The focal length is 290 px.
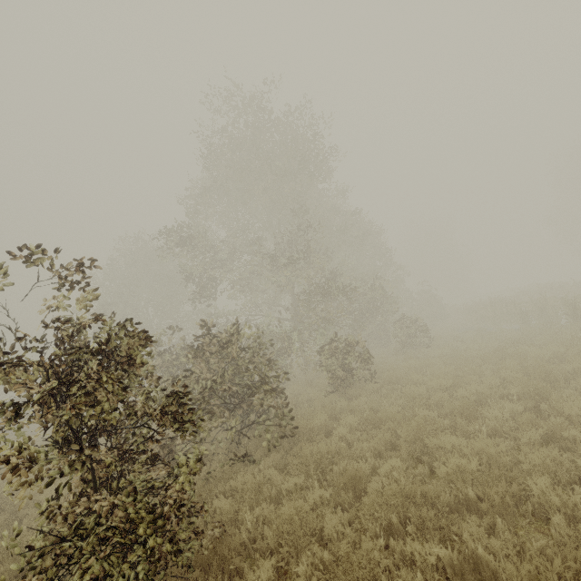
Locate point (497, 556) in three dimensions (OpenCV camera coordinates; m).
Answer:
(2.34, 3.00, 3.28)

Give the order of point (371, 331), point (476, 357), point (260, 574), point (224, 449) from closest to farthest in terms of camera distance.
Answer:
point (260, 574), point (224, 449), point (476, 357), point (371, 331)

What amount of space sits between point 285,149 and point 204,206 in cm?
641

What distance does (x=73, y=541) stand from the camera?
259cm

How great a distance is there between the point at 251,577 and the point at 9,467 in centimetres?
327

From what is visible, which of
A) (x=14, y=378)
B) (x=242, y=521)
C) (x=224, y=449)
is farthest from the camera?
(x=224, y=449)

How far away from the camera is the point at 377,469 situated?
19.1ft

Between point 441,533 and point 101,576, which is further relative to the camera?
point 441,533

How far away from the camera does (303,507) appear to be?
4535 mm

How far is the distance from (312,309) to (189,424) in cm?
1275

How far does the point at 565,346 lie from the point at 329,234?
14397mm

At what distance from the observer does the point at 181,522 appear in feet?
12.1

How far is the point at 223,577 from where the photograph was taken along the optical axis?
3.86 metres

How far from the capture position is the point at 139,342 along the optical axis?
3008 mm

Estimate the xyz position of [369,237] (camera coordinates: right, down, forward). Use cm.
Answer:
(675, -452, 2470)

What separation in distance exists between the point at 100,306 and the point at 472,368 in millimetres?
26162

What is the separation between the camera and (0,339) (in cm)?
298

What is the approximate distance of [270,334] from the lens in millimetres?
16266

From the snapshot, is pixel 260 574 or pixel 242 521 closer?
pixel 260 574

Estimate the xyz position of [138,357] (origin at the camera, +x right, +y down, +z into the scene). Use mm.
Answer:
(-1499, 658, 2863)

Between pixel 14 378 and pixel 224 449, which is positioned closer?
pixel 14 378

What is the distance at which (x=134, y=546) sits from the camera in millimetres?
3107
